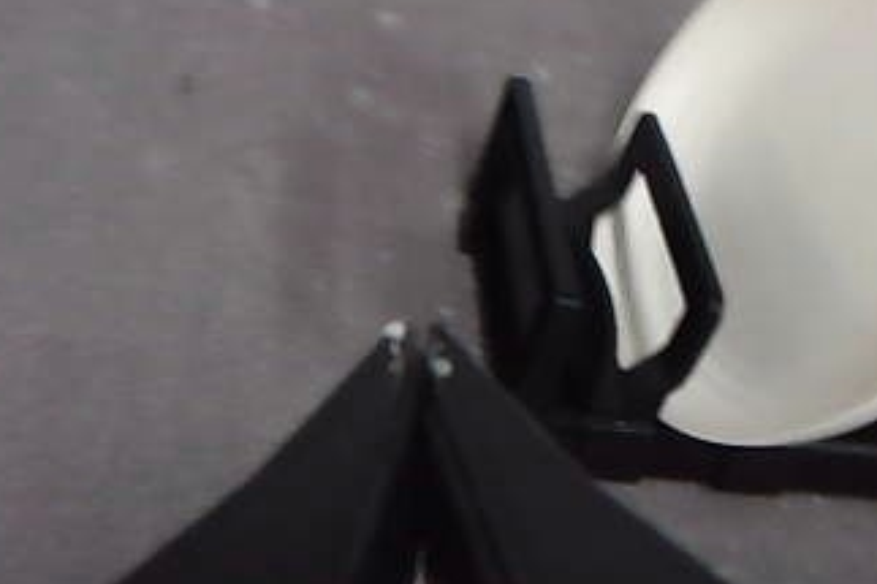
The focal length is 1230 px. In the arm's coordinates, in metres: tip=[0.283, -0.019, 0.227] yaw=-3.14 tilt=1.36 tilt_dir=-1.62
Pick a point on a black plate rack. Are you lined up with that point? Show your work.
Black plate rack: pixel (538, 340)
Where the gripper would land if lowered vertically: below the image
Gap right in the image: about 0.072 m
Gap up in the image: about 0.182 m
Image right, in the arm's axes = (cos(yaw), sin(yaw)) = (cos(-3.14), sin(-3.14)) = (-1.000, -0.002)
Image up, in the arm's axes = (-sin(yaw), cos(yaw)) = (0.002, -1.000)
Move = gap right * image right + gap up * image up = 0.072 * (-1.000, -0.002) + 0.182 * (0.002, -1.000) = (-0.072, -0.182) m
Goal = tip + move = (0.283, -0.019) + (-0.072, -0.182) = (0.211, -0.201) m
Length of the move = sqrt((-0.072)^2 + (-0.182)^2) = 0.196 m
Lined up (within 0.02 m)? 0.196 >= 0.02, so no
